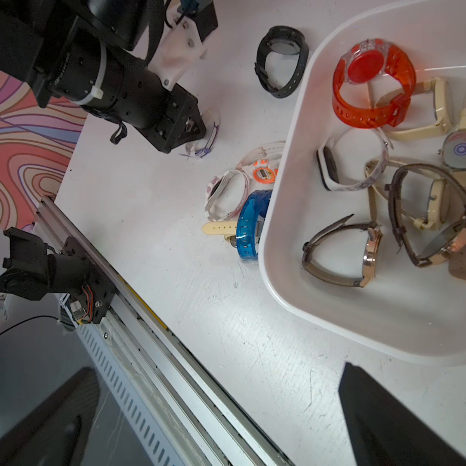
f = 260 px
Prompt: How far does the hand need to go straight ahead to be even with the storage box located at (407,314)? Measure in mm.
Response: 106 mm

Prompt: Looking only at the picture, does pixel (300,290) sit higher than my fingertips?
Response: Yes

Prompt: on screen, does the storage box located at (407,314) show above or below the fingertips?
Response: Above

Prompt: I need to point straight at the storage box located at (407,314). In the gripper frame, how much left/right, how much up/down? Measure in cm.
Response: Right 15.3 cm, down 6.8 cm

